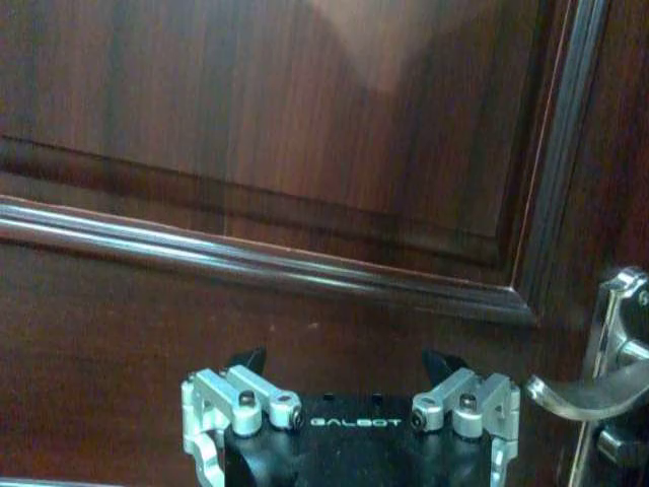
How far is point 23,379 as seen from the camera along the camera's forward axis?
0.20 m

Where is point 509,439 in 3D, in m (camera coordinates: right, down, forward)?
(0.073, 0.058, 0.131)

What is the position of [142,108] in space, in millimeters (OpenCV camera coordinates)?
(-108, -60, 189)

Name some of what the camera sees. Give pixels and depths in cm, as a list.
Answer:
- handle (595,384): 19.5 cm

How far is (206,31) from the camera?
186 mm

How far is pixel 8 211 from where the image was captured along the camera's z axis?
0.19 meters

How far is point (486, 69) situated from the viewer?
20.3 centimetres

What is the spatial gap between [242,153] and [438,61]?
12.6 cm

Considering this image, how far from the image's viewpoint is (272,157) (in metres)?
0.20

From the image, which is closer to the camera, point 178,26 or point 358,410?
point 358,410

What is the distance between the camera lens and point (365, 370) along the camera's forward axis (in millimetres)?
223

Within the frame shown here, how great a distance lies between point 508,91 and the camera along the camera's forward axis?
20.7 centimetres

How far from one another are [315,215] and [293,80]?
0.203 feet

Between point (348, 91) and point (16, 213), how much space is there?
200mm

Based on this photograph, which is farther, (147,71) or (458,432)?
(147,71)

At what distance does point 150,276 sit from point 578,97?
283 millimetres

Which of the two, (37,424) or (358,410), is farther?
(37,424)

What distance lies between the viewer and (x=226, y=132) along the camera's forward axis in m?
0.20
